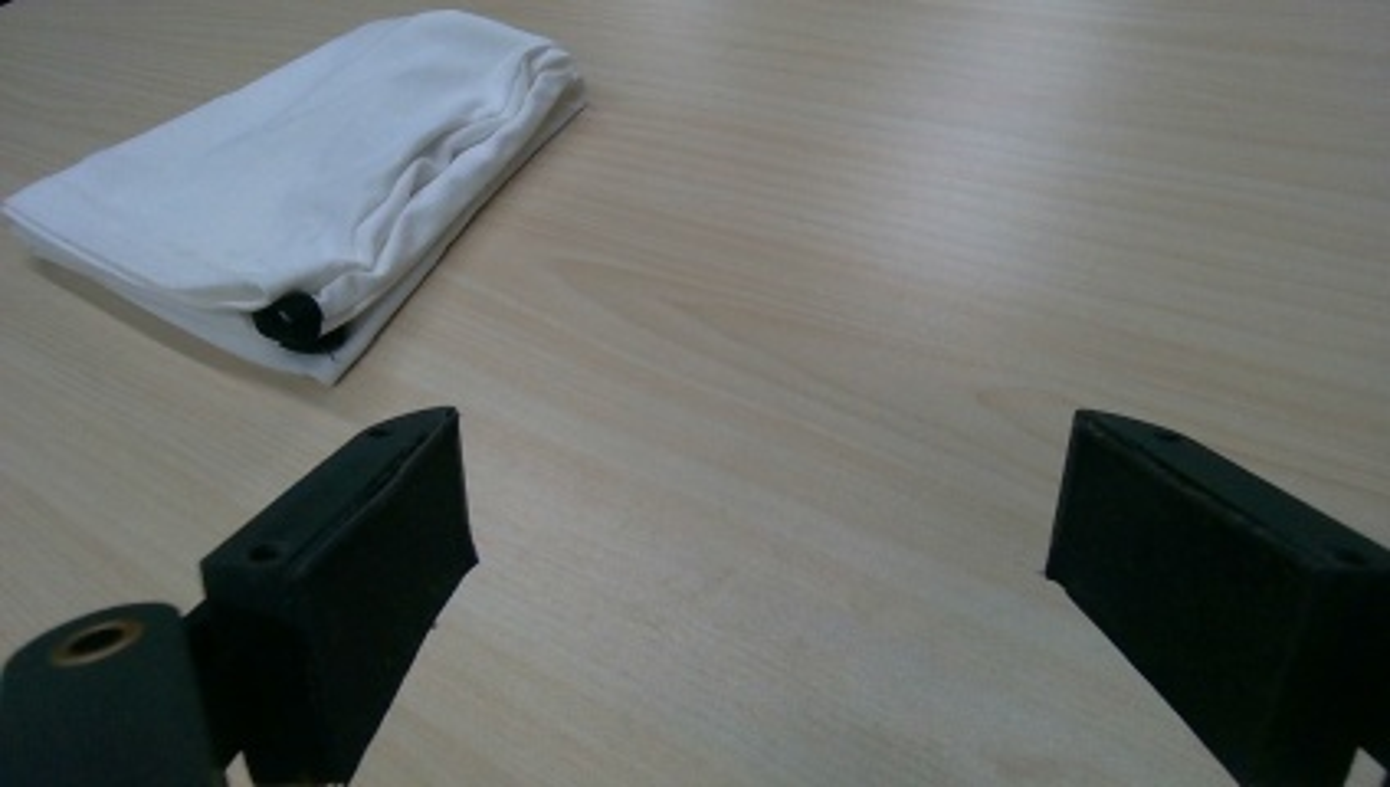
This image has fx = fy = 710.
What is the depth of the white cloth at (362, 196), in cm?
27.3
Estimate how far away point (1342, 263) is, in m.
0.211
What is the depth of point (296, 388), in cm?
22.8
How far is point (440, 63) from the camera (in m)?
0.292
